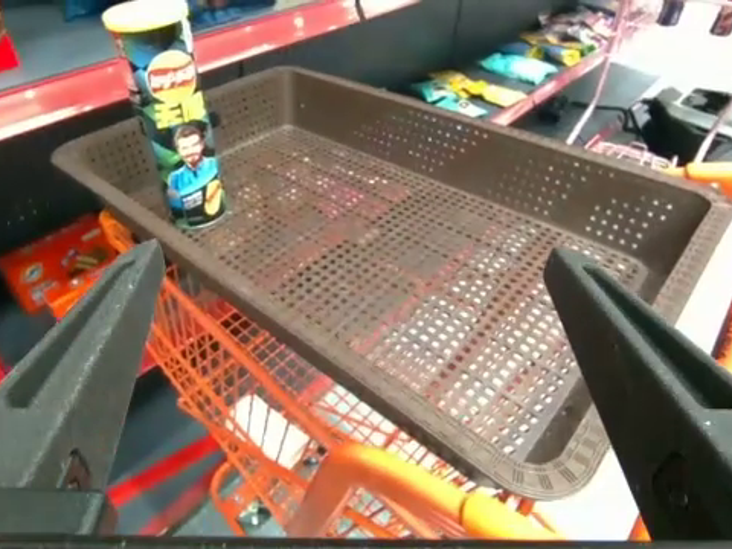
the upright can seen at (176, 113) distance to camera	45.6 centimeters.
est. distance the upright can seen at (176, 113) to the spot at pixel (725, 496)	48.2 centimeters.
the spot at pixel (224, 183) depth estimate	59.6 centimeters.
